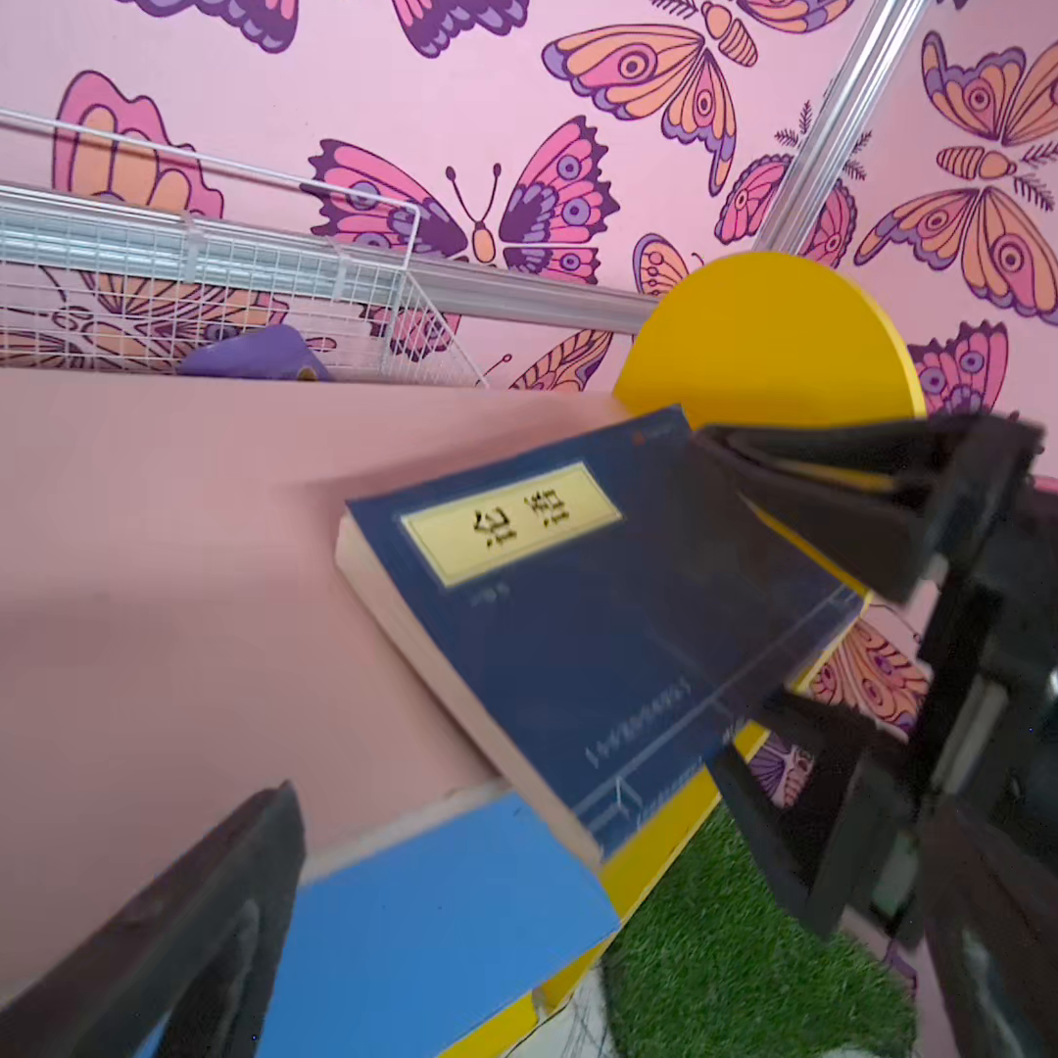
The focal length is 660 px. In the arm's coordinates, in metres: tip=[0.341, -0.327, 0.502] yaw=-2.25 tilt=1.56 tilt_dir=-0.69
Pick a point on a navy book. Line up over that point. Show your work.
Navy book: pixel (579, 586)
Going straight down, the gripper lands: below the image
Error right in the image ≈ 0.013 m
Error up in the image ≈ 0.130 m
Image right, in the arm's axes = (cos(yaw), sin(yaw)) = (cos(-2.25), sin(-2.25)) = (-0.628, -0.778)
Image up, in the arm's axes = (-sin(yaw), cos(yaw)) = (0.778, -0.628)
Move = error right × image right + error up × image up = 0.013 × (-0.628, -0.778) + 0.130 × (0.778, -0.628) = (0.093, -0.092) m
Goal = tip + move = (0.341, -0.327) + (0.093, -0.092) = (0.434, -0.419) m
Length of the move = √(0.093² + (-0.092)²) = 0.131 m
Lined up before moving (within 0.02 m)? 0.131 ≥ 0.02, so no
